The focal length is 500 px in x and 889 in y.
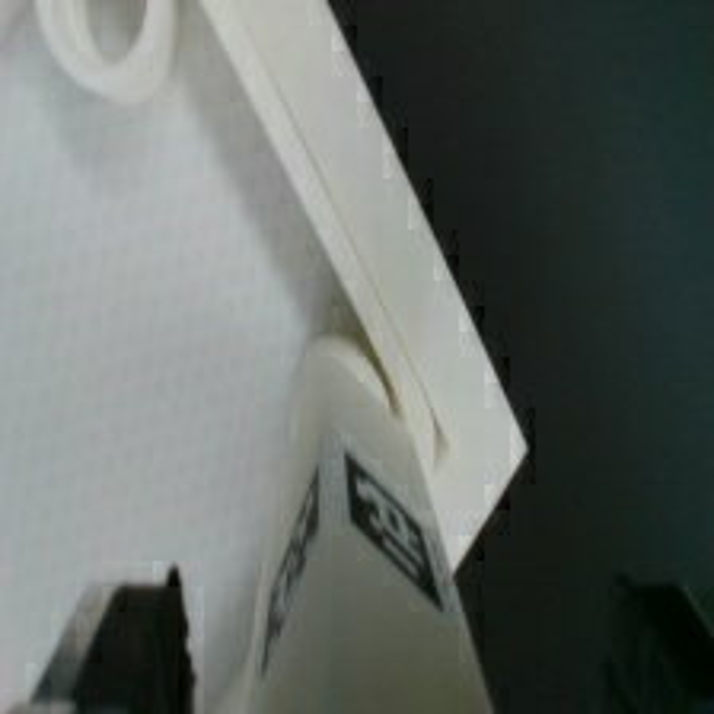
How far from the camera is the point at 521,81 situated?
0.621 feet

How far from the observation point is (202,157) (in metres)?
0.169

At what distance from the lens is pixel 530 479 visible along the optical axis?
20.7 cm

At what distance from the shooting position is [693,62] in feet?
0.661

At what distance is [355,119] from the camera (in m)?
0.153

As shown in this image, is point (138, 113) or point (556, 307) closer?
point (138, 113)

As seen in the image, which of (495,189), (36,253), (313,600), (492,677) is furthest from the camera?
(492,677)

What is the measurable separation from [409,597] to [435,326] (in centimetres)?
8.5

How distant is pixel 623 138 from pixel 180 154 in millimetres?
167

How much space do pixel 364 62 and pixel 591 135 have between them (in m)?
0.090

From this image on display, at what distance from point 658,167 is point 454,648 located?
0.170 metres

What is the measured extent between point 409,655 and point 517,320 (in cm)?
13.8

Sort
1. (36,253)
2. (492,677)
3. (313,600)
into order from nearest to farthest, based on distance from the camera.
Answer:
1. (313,600)
2. (36,253)
3. (492,677)

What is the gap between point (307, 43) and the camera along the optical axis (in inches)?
5.82

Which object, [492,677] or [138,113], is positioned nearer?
[138,113]

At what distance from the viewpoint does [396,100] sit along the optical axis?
18.2cm

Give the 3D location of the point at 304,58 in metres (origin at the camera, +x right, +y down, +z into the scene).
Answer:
(-0.017, -0.048, 0.148)

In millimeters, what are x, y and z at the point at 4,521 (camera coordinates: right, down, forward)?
(-121, 32, 171)

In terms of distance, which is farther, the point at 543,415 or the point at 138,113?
the point at 543,415

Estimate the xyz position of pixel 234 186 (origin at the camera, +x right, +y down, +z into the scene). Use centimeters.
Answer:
(-4.4, -3.2, 17.2)

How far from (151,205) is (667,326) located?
0.668ft

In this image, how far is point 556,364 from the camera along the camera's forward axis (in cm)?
20.4

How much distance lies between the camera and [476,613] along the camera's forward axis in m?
0.209
